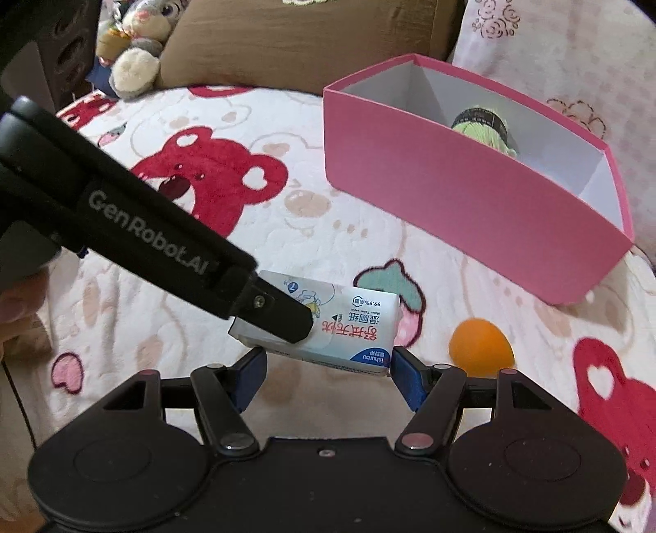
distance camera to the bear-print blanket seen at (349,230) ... 0.279 meters
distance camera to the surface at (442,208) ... 0.247 meters
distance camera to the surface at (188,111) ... 0.438 meters
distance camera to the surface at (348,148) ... 0.258 meters
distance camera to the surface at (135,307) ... 0.225 meters
